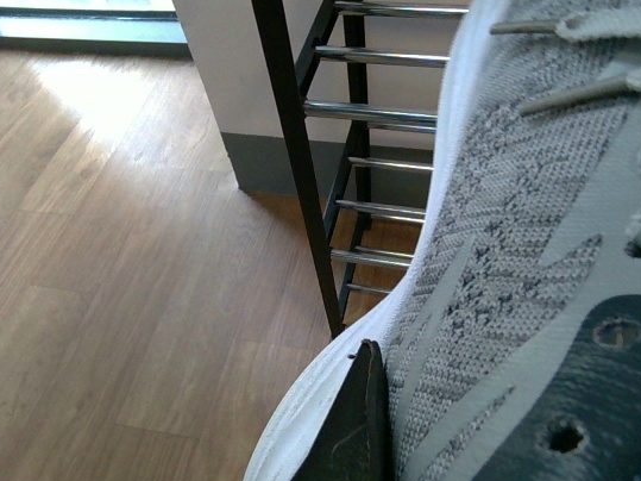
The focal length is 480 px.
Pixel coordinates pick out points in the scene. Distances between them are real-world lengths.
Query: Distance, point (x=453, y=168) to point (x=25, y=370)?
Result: ~82 cm
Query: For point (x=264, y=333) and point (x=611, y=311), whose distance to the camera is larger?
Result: Point (x=264, y=333)
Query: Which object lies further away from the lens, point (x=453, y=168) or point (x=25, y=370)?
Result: Point (x=25, y=370)
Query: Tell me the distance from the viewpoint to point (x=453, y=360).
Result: ~7 cm
